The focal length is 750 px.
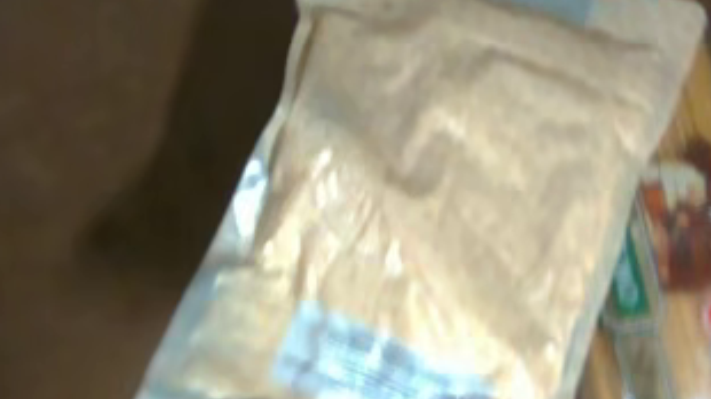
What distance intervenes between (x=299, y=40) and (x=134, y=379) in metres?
0.18

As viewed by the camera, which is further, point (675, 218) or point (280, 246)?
point (675, 218)

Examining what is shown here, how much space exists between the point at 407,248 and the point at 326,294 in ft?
0.11

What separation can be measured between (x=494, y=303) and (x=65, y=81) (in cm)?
21.7

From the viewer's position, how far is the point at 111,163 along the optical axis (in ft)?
1.12

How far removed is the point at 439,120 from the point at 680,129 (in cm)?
10.2

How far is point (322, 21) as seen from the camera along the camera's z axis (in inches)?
10.94

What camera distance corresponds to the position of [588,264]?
0.28 m

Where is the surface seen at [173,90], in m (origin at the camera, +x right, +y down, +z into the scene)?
(-0.083, -0.050, 0.338)

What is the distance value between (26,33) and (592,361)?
290mm

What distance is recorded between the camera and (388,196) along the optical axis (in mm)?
267

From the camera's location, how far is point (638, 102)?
285mm

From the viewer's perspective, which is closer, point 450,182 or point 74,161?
point 450,182

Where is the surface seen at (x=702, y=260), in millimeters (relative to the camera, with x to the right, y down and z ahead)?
(138, 24, 296)

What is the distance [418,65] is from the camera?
27.4 centimetres

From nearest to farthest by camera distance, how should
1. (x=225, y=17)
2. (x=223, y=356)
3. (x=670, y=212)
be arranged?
(x=223, y=356), (x=670, y=212), (x=225, y=17)

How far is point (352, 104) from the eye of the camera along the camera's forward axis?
0.27 metres

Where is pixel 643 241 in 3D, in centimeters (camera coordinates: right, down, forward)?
(11.4, 1.7, 29.6)

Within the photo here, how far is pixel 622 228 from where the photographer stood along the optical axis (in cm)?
28.8

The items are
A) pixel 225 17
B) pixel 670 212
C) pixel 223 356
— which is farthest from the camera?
pixel 225 17

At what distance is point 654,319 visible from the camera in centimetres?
29.8

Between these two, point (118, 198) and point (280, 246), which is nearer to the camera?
point (280, 246)

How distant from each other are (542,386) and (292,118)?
0.435 ft
